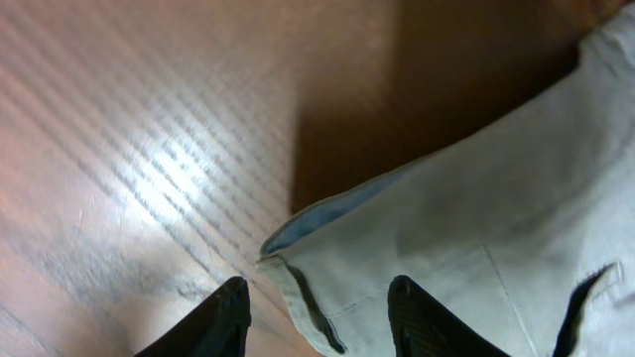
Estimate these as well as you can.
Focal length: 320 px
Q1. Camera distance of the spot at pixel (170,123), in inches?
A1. Approx. 4.9 in.

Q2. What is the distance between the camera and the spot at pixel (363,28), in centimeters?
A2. Approx. 12.1 cm.

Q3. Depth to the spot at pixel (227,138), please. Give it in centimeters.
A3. Approx. 12.8 cm.

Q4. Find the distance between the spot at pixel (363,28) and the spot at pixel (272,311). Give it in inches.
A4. Approx. 5.1 in.

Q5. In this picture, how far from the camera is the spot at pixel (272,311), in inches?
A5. Approx. 5.9 in.

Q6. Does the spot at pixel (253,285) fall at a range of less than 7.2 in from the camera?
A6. Yes.

